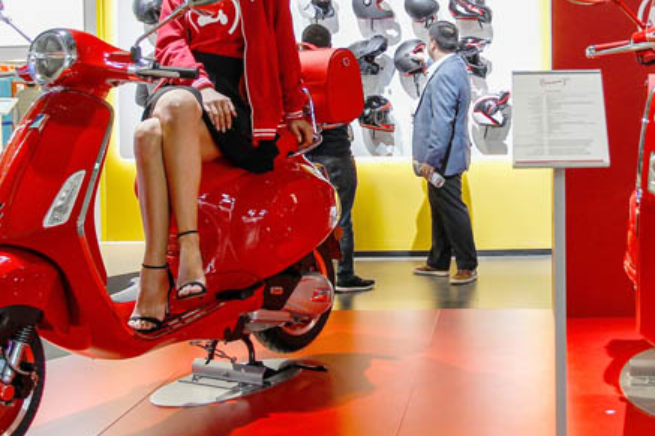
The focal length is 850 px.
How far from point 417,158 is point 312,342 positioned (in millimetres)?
2027

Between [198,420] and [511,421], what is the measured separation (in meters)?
1.00

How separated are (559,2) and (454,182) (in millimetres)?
1820

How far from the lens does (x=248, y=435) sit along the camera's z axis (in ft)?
8.71

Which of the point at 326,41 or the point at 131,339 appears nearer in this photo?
the point at 131,339

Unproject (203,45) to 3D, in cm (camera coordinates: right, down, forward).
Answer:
(-41, -58, 290)

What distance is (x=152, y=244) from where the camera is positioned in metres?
2.60

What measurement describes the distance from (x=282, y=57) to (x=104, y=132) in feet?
2.27

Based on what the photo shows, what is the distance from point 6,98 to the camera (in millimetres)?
5454

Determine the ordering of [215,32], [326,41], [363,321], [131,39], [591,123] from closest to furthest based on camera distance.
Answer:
[591,123], [215,32], [363,321], [326,41], [131,39]

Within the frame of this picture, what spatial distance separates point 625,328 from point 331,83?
1.69 meters

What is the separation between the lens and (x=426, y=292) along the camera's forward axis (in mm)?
4872

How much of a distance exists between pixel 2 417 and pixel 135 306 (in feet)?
1.48

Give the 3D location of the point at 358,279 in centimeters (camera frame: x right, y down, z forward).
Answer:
(20, 37, 521)

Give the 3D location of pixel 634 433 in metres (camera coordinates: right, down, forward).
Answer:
(0.91, 0.64, 2.45)

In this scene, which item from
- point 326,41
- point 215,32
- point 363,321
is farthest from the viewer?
point 326,41

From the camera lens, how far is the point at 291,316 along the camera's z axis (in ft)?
9.69

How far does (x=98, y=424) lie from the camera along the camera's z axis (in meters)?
2.83

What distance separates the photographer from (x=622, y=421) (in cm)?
255

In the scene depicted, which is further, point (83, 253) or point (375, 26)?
point (375, 26)

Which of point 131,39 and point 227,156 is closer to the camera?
point 227,156

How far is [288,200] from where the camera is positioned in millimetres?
2899

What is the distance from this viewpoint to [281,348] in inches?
131
